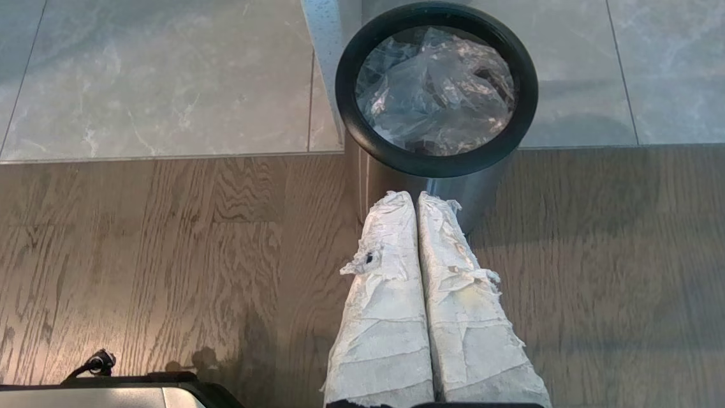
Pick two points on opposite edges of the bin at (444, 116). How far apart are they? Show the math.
Real size ≈ 19.8 cm
Opposite edges: (338, 105), (530, 125)
Size in the image = √((530 - 338)² + (125 - 105)²) = 193 px
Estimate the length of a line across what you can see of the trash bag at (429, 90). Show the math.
Real size ≈ 16.9 cm
Opposite edges: (362, 67), (509, 119)
Size in the image = √((509 - 362)² + (119 - 67)²) = 156 px
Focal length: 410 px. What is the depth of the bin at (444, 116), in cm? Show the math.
Distance = focal length · real size / size in the image = 410 · 19.8 / 193 = 42.1 cm
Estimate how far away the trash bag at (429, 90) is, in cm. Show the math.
Distance = focal length · real size / size in the image = 410 · 16.9 / 156 = 44.4 cm
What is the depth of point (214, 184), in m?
0.770
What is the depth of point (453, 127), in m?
0.443
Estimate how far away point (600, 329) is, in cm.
67.9
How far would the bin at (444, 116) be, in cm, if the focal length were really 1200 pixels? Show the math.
Distance = focal length · real size / size in the image = 1200 · 19.8 / 193 = 123.1 cm
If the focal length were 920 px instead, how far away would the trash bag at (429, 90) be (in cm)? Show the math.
Distance = focal length · real size / size in the image = 920 · 16.9 / 156 = 99.7 cm
